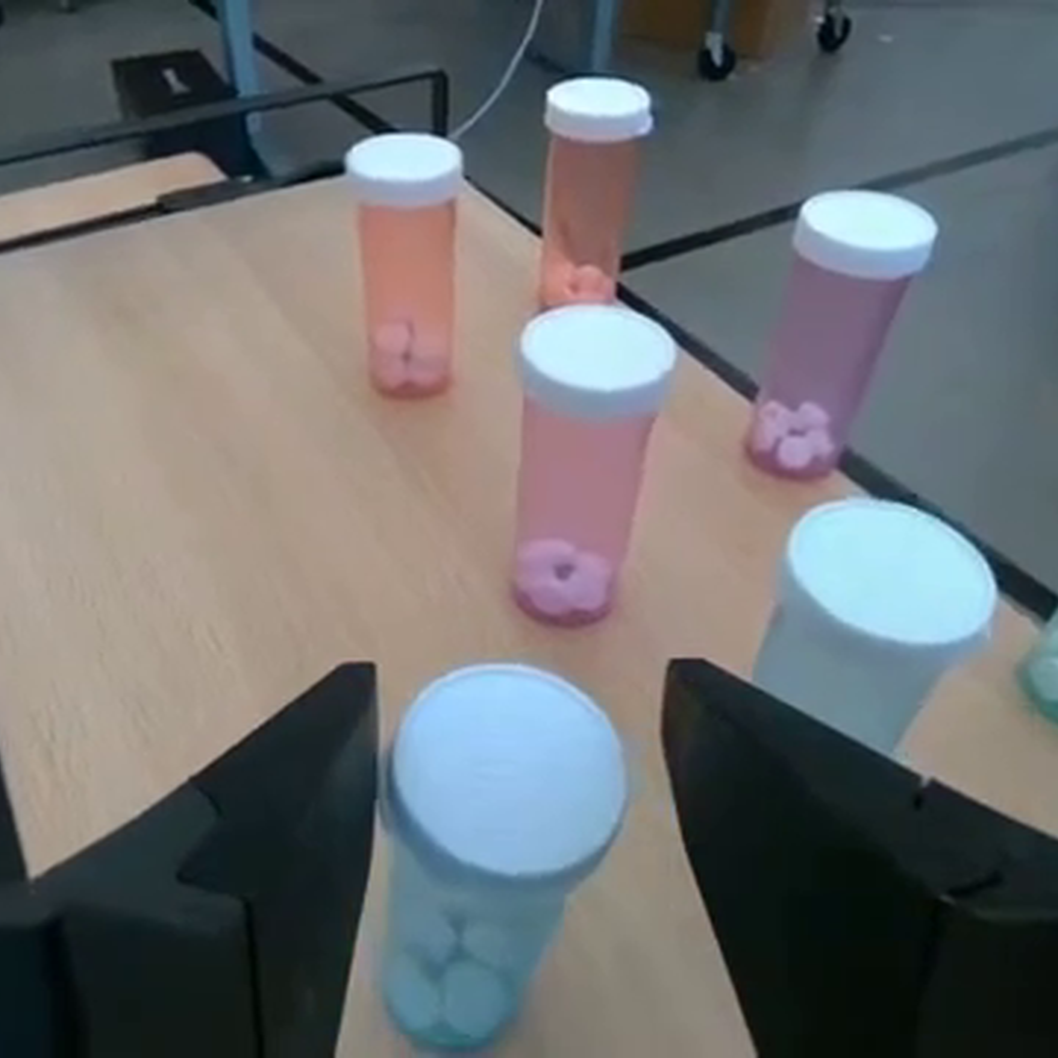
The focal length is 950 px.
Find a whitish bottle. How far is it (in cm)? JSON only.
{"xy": [880, 624], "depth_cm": 11.5}
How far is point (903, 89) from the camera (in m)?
3.095
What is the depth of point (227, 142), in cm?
257.9
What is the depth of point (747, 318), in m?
2.127
